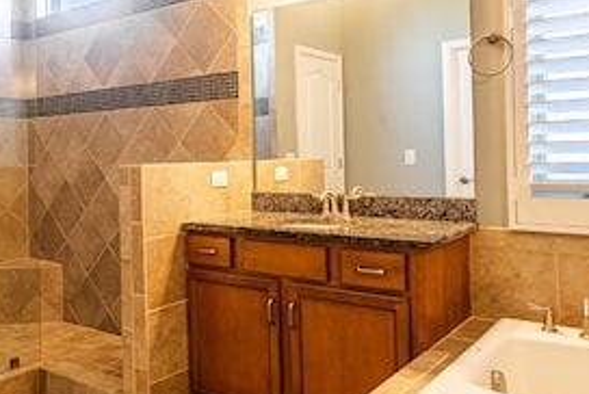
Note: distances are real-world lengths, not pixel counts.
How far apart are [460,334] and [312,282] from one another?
553 mm

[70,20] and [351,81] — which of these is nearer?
[351,81]

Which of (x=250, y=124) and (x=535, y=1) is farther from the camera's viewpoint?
(x=250, y=124)

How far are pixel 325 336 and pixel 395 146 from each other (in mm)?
928

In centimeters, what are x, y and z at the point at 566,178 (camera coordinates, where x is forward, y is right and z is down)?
(249, 96, -9)

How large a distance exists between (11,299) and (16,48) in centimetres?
166

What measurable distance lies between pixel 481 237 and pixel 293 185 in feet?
2.91

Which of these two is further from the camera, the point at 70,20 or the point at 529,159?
the point at 70,20

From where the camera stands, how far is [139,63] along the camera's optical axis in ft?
11.5

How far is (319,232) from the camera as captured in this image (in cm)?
242

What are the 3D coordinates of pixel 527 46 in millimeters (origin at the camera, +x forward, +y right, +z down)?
(2494, 852, -594)

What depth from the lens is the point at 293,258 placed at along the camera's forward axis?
2.46 metres

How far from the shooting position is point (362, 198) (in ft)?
9.52

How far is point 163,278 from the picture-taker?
2618 mm

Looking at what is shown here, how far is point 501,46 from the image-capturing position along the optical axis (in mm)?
2553

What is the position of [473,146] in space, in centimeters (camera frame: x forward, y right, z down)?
(265, 69, -22)

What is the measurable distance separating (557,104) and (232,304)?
1487 millimetres

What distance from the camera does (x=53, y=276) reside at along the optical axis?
3749 mm

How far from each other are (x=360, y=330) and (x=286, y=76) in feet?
4.45

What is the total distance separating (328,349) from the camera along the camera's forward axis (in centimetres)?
242

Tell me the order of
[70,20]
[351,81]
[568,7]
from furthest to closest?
[70,20]
[351,81]
[568,7]

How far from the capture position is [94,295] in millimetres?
3697

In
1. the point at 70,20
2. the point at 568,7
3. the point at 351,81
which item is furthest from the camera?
the point at 70,20
